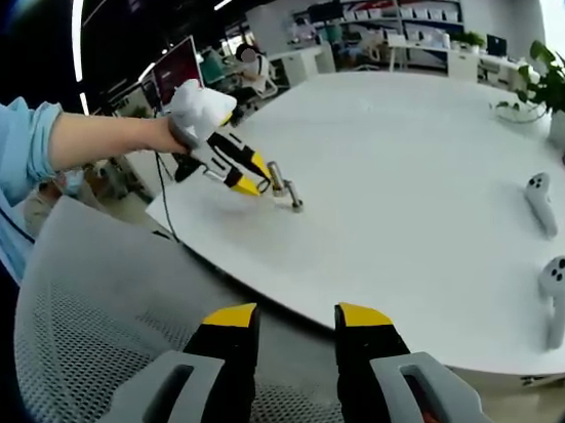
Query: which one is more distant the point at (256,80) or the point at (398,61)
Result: the point at (398,61)
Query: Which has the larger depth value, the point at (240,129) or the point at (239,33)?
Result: the point at (239,33)
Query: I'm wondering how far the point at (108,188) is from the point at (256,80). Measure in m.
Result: 3.47 m
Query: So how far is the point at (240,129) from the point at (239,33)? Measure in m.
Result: 5.55 m
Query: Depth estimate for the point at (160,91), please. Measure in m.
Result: 0.81 m
